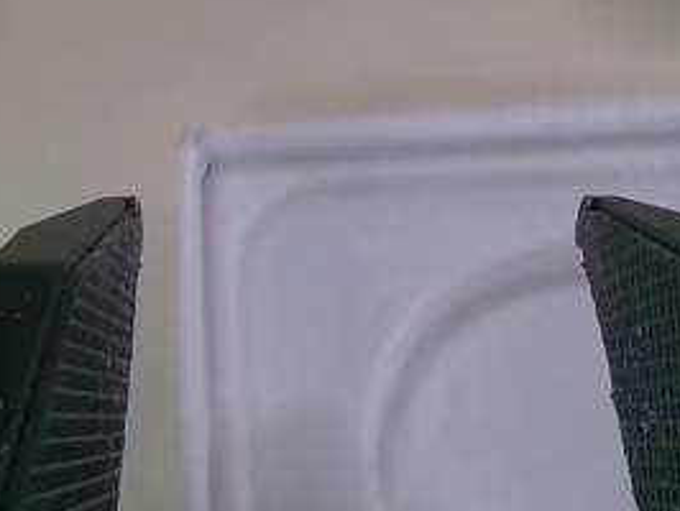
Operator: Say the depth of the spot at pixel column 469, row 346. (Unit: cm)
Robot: Roughly 13.8 centimeters.
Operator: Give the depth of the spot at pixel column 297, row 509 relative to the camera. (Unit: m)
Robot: Roughly 0.132 meters.
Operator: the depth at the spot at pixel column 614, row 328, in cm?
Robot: Roughly 9.9 centimeters.
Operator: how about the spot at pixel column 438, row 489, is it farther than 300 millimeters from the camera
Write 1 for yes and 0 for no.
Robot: 0
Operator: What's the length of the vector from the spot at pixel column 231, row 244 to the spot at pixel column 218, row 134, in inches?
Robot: Roughly 0.7 inches.
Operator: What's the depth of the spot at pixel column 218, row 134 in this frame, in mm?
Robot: Roughly 146 millimeters.
